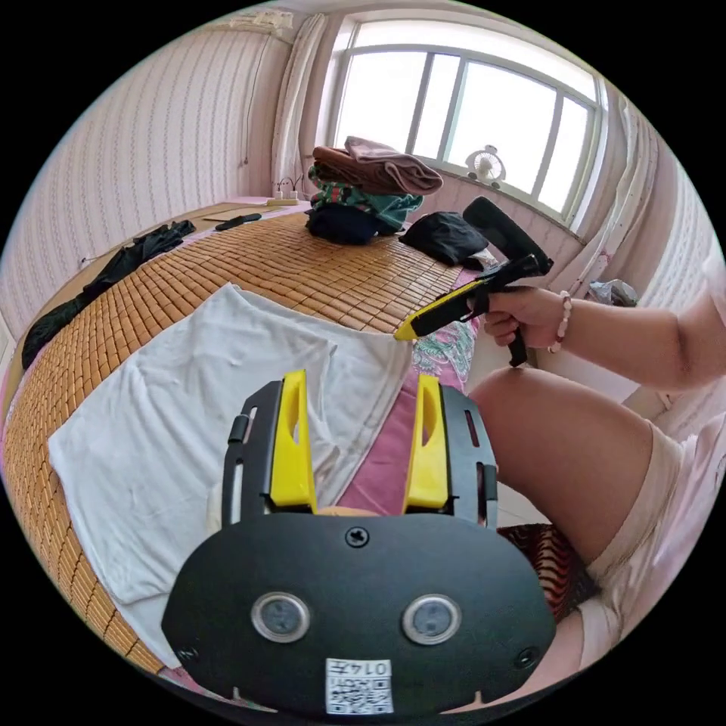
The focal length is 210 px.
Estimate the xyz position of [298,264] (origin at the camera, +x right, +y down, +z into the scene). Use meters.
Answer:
(-0.174, -0.273, 0.496)

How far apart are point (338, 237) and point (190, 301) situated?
1.621 ft

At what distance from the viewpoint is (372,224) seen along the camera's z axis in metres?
0.628

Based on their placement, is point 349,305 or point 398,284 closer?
point 349,305

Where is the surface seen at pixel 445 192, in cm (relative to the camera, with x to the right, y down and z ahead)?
(61.0, -135.8, 122.3)

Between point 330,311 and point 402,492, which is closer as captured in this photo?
point 402,492

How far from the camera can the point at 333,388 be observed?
26.5cm

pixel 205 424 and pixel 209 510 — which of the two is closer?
pixel 209 510

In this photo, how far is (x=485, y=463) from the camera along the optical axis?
7.1 centimetres

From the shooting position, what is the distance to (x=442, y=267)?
2.055 feet

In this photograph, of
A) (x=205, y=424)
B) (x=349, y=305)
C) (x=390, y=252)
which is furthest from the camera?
(x=390, y=252)

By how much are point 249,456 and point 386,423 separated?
19.3 centimetres

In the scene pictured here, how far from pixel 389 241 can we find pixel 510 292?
2.167 ft

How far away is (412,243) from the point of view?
0.713 meters

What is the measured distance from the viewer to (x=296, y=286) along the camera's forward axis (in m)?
0.413

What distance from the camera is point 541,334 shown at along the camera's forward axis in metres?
0.208

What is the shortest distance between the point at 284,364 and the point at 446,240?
71.7 cm

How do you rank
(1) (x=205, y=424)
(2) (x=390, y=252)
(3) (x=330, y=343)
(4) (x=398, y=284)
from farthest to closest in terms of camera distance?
1. (2) (x=390, y=252)
2. (4) (x=398, y=284)
3. (3) (x=330, y=343)
4. (1) (x=205, y=424)

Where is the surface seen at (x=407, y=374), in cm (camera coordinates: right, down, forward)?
(6.0, 0.7, 30.2)

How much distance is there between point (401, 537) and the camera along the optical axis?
0.045m

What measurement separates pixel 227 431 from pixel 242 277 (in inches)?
15.29

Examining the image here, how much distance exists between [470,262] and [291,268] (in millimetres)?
629

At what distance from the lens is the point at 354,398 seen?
0.852ft
